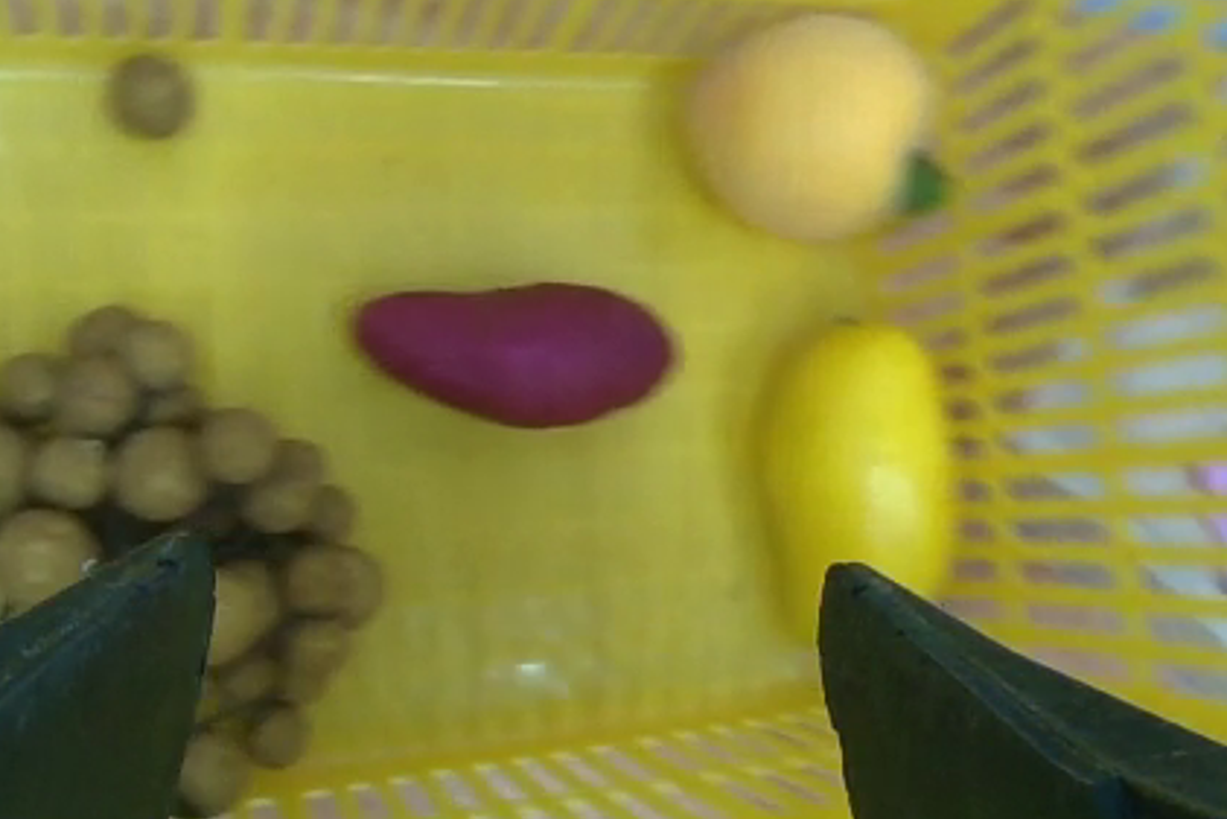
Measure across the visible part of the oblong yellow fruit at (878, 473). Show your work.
Actual size ≈ 6.6 cm
Edge pixels: (765, 492), (952, 461)
Size in the image = √((952 - 765)² + (492 - 461)²) = 190 px
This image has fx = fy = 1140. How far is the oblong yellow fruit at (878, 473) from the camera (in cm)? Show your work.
Depth = focal length · actual size / size in the image = 1140 · 6.6 / 190 = 39.6 cm
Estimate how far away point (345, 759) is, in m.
0.383
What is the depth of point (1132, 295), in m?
0.350
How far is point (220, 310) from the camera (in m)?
0.388
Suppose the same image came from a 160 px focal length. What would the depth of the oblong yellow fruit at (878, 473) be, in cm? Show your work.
Depth = focal length · actual size / size in the image = 160 · 6.6 / 190 = 5.6 cm
